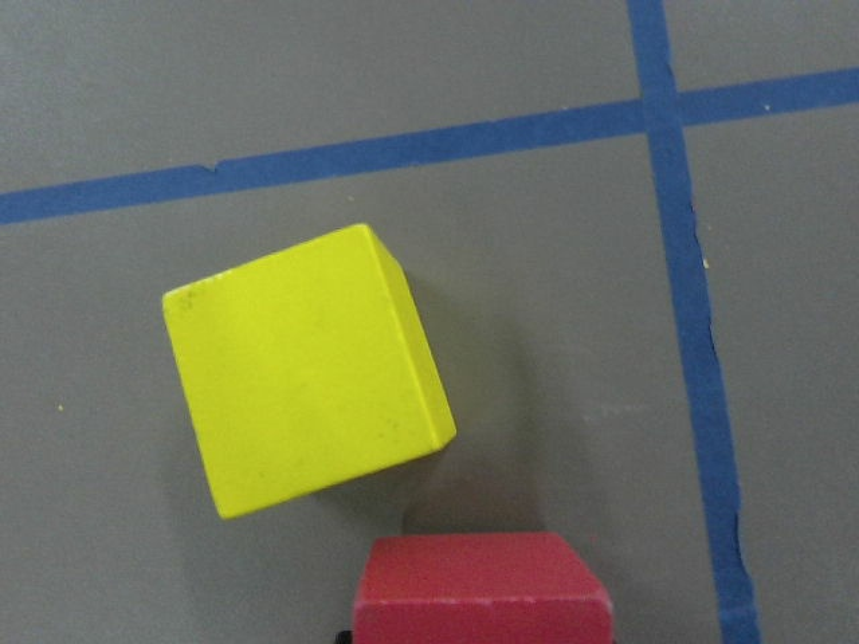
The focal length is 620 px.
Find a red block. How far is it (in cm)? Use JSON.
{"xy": [517, 586], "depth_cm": 13.1}
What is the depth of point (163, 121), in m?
0.194
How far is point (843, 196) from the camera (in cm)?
17.1
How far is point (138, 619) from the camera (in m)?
0.184
